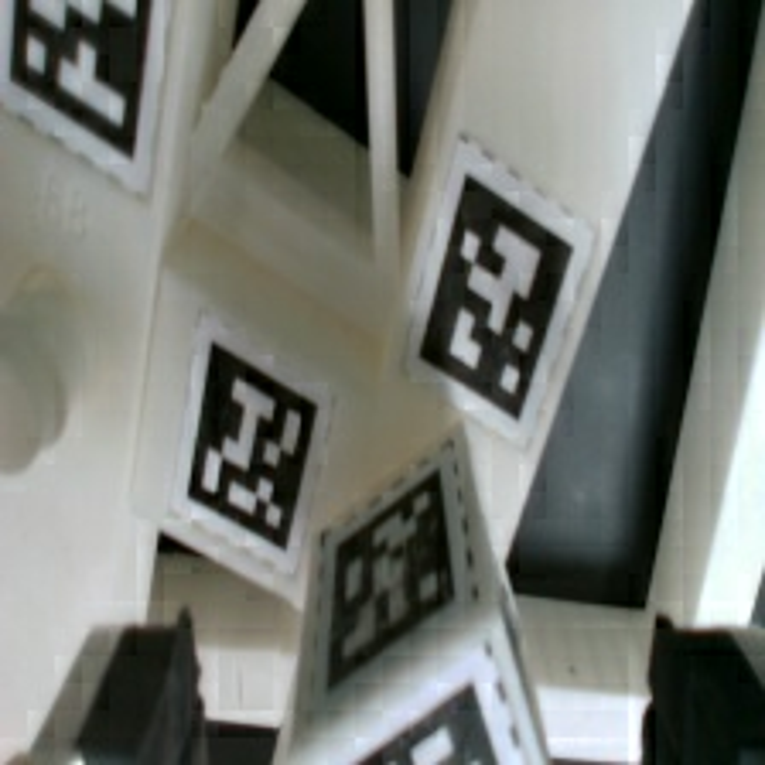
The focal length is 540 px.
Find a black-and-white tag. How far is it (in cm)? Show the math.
Position in the image: (496, 271)
Opposite edges: (416, 264), (564, 317)
Size in pixels = sqrt((564 - 416)**2 + (317 - 264)**2) = 157 px
True size ~ 2.7 cm
Depth = focal length * true size / size in pixels = 540 * 2.7 / 157 = 9.3 cm
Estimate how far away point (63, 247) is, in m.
0.094
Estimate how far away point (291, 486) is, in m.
0.107
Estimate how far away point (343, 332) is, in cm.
10.5
